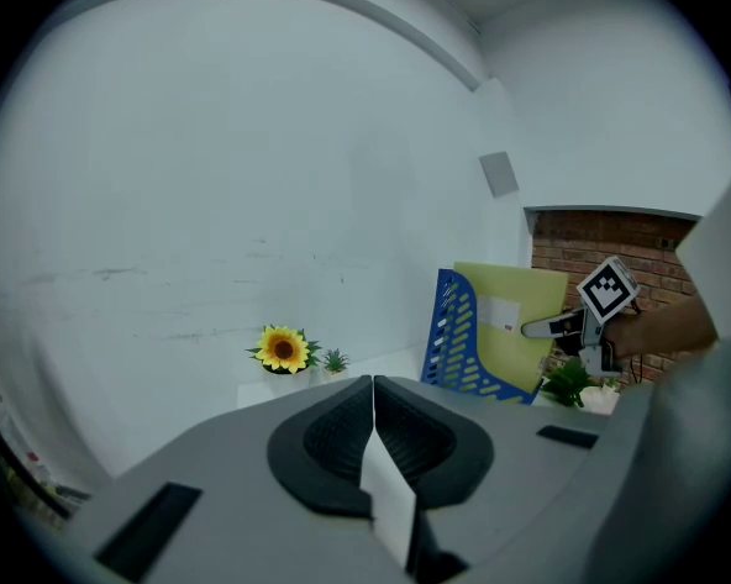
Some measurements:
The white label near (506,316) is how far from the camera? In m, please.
0.300m.

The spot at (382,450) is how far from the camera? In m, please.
0.271m.

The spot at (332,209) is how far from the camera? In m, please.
0.444m.

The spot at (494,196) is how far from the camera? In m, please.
0.799m.

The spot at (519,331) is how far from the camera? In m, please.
0.279m.

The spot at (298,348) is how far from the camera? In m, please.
0.348m.

